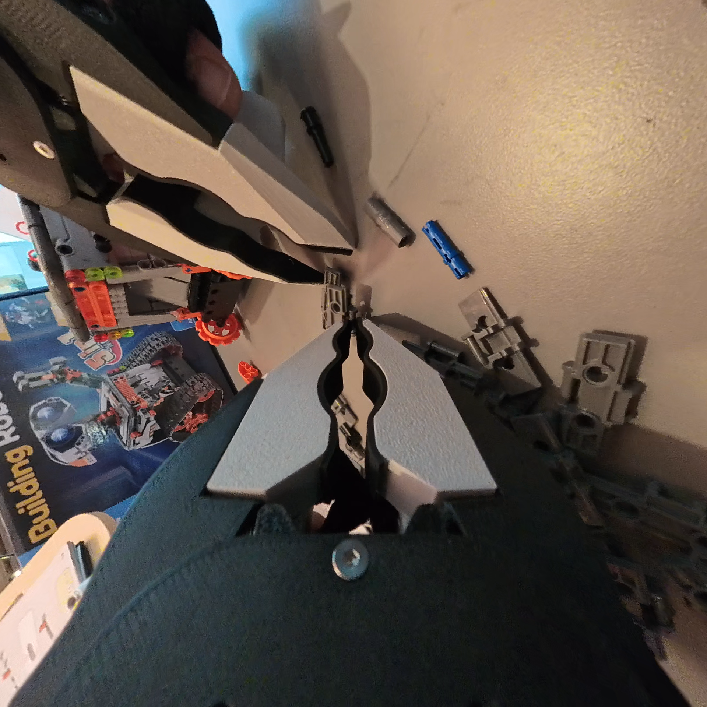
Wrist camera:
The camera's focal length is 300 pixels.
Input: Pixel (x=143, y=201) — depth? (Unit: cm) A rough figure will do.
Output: 13 cm
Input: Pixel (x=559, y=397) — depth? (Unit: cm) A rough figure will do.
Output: 10 cm
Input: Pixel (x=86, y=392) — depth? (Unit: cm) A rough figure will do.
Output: 32 cm
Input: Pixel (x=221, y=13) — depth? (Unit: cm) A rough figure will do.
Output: 16 cm
